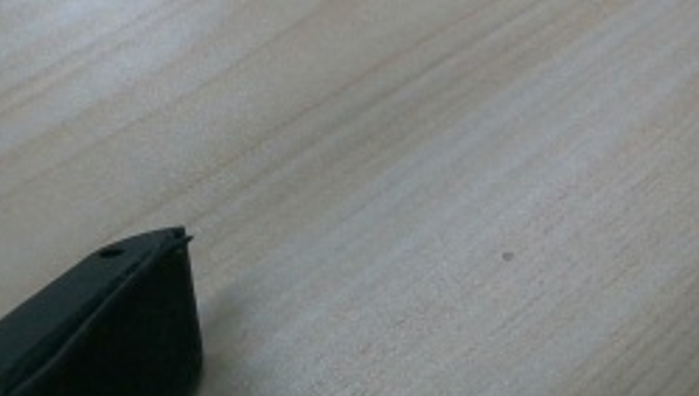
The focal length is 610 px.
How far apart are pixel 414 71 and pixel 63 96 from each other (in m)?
0.07

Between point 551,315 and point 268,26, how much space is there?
84 mm

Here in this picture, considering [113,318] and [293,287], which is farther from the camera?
[293,287]

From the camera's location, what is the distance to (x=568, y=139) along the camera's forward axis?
0.11 meters

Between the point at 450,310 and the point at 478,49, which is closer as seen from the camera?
the point at 450,310

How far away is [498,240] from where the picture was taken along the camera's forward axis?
10.6 cm

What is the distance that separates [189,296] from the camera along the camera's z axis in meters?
0.09

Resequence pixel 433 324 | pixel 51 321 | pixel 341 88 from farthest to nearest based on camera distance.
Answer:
pixel 341 88 > pixel 433 324 > pixel 51 321

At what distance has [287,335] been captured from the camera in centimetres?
10.3

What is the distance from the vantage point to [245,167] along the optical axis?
11.9 cm

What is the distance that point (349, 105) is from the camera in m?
0.12

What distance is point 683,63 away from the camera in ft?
0.39

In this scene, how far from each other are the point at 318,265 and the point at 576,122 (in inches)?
2.23

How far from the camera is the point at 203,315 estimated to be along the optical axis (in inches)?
4.18

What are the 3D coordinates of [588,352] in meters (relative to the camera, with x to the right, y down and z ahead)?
(0.039, 0.025, 0.094)

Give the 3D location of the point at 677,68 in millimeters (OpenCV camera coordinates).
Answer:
(68, -27, 117)

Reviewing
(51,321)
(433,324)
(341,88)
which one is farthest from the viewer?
(341,88)

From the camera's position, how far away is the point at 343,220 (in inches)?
4.38

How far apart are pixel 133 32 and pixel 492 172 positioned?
0.272 ft

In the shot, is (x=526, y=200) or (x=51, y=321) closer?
(x=51, y=321)

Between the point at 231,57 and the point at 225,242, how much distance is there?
0.04 m

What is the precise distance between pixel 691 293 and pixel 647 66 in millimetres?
49

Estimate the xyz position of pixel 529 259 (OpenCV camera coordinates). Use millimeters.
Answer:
(31, 11, 103)
